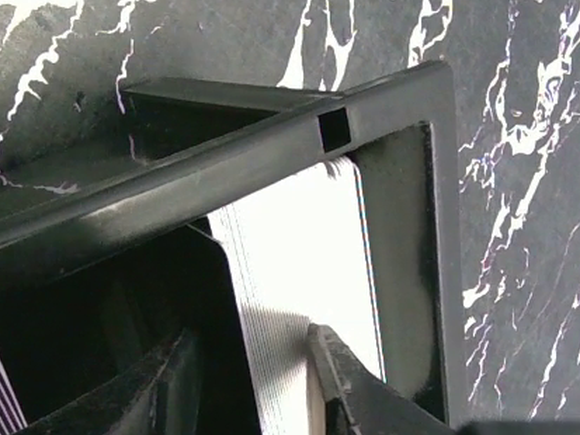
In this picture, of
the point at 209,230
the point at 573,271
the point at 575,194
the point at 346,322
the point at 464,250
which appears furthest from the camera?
the point at 573,271

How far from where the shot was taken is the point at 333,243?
0.441 ft

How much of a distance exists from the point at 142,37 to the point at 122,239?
0.304 feet

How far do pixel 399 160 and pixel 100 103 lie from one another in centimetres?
8.2

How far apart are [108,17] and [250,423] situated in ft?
0.354

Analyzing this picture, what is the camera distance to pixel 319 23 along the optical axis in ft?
0.665

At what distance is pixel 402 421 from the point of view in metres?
0.082

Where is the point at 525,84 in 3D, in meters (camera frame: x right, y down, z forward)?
(0.107, -0.060, 0.282)

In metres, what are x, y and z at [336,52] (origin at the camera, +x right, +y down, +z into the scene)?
(0.016, -0.055, 0.210)

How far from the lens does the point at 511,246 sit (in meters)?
0.308

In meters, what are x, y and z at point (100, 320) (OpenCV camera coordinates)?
(-0.048, 0.026, 0.151)

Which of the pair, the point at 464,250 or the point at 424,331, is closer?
the point at 424,331

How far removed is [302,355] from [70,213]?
69 millimetres

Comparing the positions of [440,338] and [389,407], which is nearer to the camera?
[389,407]

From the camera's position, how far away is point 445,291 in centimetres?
14.6

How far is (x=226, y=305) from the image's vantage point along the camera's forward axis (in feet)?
0.400

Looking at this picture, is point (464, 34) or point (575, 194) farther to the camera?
point (575, 194)

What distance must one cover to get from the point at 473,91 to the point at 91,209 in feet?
0.689

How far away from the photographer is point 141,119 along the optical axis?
0.166 metres

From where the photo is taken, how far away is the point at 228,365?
129 mm

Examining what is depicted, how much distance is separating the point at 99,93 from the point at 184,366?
0.268ft

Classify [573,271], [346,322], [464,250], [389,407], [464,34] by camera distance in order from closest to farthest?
[389,407] < [346,322] < [464,34] < [464,250] < [573,271]

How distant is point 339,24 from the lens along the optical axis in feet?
0.682
